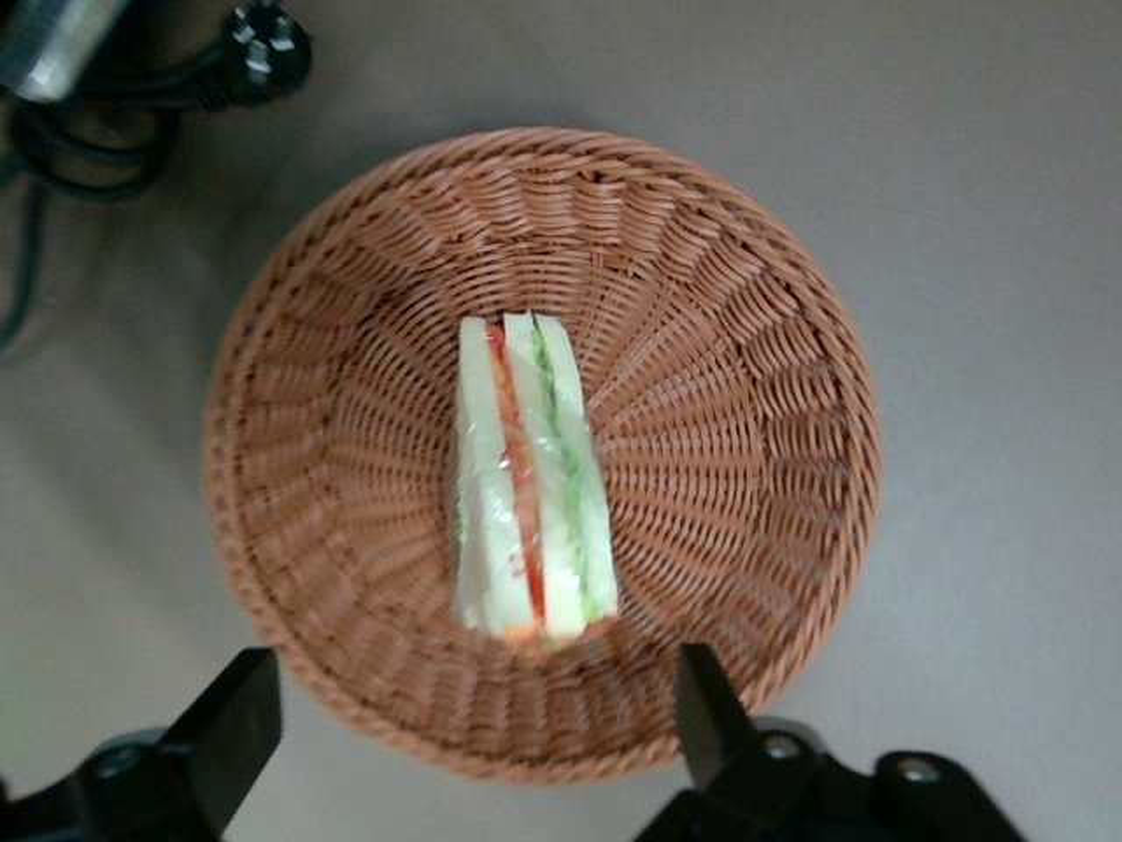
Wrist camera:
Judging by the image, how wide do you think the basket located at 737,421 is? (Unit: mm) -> 289 millimeters
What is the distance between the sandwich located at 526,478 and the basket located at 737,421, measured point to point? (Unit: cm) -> 12.2 centimeters
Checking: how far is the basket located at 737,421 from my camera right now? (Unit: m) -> 0.328 meters
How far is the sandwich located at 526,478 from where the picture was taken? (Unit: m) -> 0.258 meters
